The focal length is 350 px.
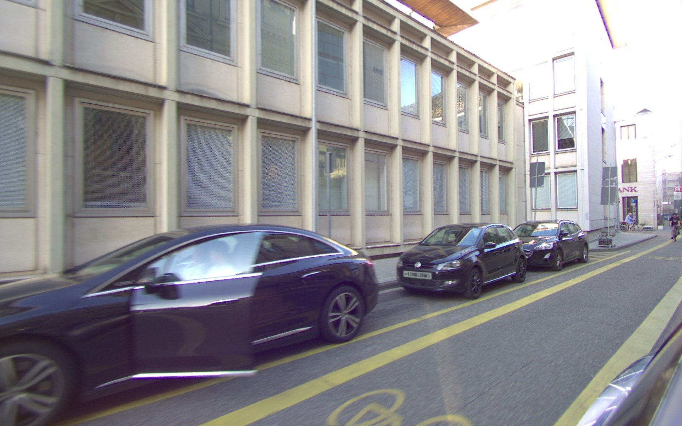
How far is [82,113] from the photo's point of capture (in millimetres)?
7728

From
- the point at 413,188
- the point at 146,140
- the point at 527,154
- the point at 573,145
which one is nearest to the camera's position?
the point at 146,140

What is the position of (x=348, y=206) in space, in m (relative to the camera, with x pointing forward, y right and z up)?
(11.46, 0.40, 0.07)

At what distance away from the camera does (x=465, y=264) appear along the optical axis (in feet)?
21.5

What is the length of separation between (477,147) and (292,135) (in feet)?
33.5

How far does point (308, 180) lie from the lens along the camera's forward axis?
10.2m

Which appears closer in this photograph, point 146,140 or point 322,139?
point 146,140

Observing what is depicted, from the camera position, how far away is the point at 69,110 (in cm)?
677

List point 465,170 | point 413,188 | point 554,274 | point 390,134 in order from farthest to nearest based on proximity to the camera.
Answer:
point 465,170, point 413,188, point 390,134, point 554,274

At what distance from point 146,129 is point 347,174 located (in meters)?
5.93

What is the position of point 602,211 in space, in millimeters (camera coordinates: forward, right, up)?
(21773, 16420, -172)

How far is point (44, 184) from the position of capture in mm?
6500

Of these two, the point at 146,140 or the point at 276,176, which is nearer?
the point at 146,140

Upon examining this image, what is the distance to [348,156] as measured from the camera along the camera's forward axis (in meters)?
11.5

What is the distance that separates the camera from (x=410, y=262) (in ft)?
23.7

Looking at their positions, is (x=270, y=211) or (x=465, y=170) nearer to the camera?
(x=270, y=211)

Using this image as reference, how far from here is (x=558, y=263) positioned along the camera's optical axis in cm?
1009

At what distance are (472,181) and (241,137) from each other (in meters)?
11.7

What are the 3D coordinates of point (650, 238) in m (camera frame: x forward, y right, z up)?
(22.30, 19.86, -1.81)

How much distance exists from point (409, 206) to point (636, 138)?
4024cm

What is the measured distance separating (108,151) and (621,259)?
700 inches

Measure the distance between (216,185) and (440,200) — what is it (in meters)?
9.67

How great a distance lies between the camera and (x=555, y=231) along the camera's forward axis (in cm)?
1084
